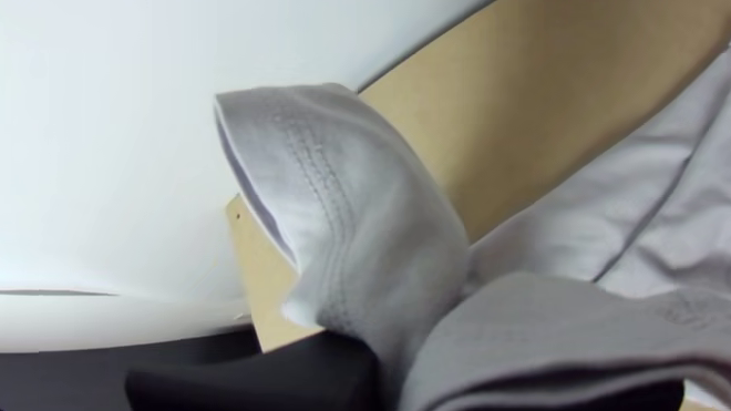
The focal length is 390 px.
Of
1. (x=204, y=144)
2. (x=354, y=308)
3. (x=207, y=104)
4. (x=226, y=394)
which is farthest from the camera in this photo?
(x=204, y=144)

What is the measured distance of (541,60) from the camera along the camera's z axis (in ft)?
0.938

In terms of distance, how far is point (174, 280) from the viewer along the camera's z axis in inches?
27.10

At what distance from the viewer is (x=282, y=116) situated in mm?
107

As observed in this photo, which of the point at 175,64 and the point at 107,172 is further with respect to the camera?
the point at 107,172

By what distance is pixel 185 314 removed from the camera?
36.32 inches

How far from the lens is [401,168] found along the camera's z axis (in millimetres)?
106

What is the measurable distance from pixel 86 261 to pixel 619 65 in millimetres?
712

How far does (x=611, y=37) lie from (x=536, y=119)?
0.103 m

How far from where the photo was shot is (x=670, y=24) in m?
0.216

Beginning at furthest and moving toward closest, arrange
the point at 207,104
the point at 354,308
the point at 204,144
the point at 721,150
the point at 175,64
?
the point at 204,144 → the point at 207,104 → the point at 175,64 → the point at 721,150 → the point at 354,308

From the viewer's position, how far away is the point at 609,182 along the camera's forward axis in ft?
0.809

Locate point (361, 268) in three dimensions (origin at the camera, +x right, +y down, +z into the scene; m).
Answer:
(-0.001, 0.015, 0.091)

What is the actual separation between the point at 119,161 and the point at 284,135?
13.21 inches

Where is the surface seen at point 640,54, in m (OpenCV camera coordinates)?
(0.219, -0.126, 0.234)

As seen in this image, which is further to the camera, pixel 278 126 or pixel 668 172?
pixel 668 172

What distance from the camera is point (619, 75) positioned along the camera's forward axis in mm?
245

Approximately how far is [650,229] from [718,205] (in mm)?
61

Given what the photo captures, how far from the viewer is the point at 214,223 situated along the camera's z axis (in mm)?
546

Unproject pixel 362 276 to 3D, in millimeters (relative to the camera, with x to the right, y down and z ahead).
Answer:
(-1, 17, 90)

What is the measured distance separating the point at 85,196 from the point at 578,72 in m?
0.519

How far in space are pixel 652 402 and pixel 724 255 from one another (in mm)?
270

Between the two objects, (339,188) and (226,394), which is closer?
(226,394)
